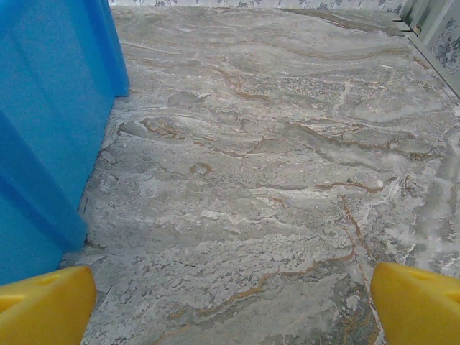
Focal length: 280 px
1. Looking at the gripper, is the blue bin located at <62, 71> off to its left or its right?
Left
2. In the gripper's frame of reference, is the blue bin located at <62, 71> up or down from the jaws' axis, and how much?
6 cm up
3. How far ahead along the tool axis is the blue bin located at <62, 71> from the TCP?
9 cm
